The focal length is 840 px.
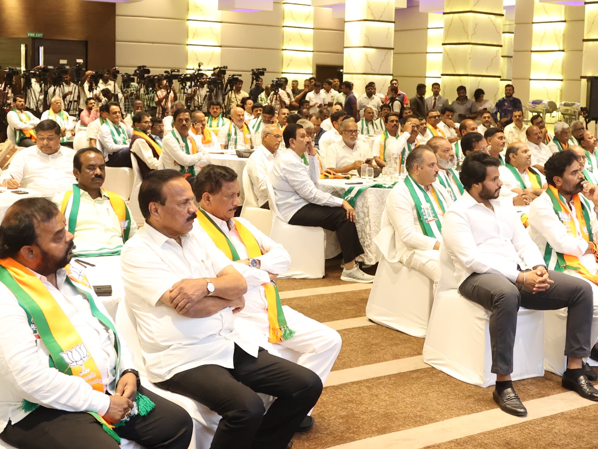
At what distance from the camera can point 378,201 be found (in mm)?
6694

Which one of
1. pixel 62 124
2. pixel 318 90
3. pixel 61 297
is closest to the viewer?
pixel 61 297

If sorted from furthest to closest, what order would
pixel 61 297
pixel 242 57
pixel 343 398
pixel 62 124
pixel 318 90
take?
pixel 242 57 > pixel 318 90 > pixel 62 124 > pixel 343 398 > pixel 61 297

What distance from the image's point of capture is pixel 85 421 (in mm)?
2533

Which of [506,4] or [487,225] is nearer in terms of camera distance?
[487,225]

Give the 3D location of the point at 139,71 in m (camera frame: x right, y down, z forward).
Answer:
(-3.10, -3.00, 16.66)

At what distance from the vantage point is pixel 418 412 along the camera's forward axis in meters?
3.97

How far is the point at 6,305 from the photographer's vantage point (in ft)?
8.09

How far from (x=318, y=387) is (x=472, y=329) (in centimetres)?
148

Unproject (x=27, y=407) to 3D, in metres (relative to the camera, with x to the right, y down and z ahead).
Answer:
(-0.79, 0.53, 2.54)

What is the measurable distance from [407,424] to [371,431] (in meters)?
0.19

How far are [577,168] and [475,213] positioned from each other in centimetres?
63

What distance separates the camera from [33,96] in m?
15.8

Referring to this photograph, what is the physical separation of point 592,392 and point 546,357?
1.61 feet

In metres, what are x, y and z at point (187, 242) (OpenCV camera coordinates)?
(-0.41, 0.07, 3.15)

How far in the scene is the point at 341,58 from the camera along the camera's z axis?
22.6 metres

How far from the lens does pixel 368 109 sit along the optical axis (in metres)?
9.87

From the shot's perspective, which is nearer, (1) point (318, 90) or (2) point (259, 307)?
(2) point (259, 307)

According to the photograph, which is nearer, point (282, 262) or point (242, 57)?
point (282, 262)

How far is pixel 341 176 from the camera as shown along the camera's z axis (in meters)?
7.51

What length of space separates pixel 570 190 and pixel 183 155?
16.1 ft

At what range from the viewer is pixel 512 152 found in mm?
5769

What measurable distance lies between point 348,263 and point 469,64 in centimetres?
884
